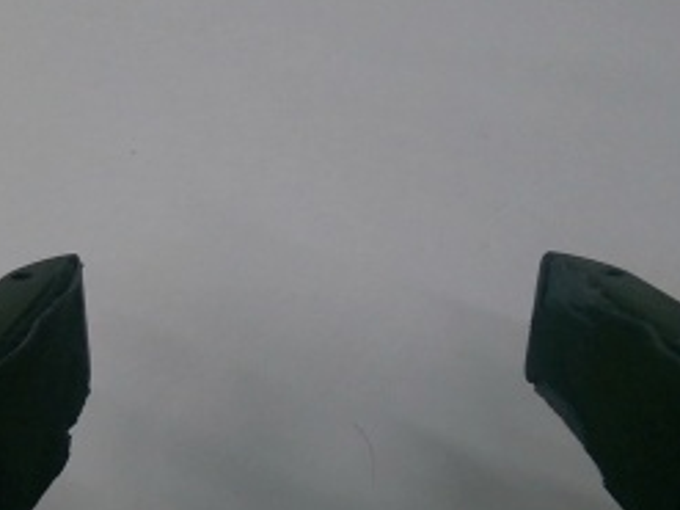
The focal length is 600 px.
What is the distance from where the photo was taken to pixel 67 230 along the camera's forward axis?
0.504 feet

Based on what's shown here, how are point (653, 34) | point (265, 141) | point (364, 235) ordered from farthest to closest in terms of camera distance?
point (653, 34) > point (265, 141) > point (364, 235)

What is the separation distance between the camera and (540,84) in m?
0.195

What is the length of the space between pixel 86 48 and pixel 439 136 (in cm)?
13.0

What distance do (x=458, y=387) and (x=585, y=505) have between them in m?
0.030

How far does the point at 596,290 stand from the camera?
0.085 metres

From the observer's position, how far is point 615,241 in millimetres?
156

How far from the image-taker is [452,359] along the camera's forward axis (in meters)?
0.134

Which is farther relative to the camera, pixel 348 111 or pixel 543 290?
pixel 348 111

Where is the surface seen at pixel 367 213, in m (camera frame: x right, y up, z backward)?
(0.007, 0.011, -0.160)

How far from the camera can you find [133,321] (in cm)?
13.7

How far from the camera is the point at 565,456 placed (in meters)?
0.122

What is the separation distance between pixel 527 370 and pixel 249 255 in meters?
0.074

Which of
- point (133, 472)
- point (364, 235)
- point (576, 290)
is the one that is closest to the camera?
point (576, 290)

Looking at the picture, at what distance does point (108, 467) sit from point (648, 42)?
0.206 m

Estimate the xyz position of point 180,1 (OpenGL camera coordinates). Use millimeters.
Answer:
(-63, 99, -226)

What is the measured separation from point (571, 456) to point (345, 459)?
0.043 metres

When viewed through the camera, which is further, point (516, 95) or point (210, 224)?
point (516, 95)

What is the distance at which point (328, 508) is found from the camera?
0.113 meters

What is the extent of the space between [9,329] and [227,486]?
0.200 ft

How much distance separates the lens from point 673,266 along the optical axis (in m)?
0.151

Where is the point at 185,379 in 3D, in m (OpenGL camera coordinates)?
(-0.034, -0.027, -0.128)
